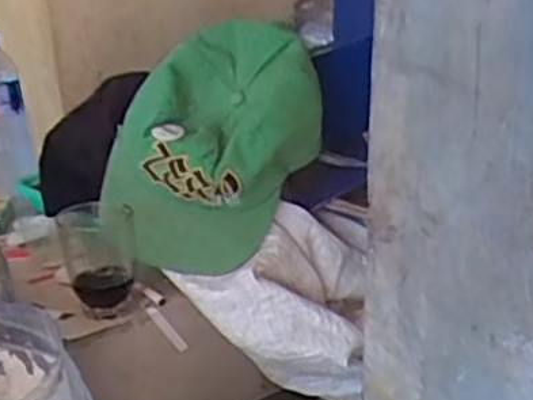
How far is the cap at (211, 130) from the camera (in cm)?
81.6
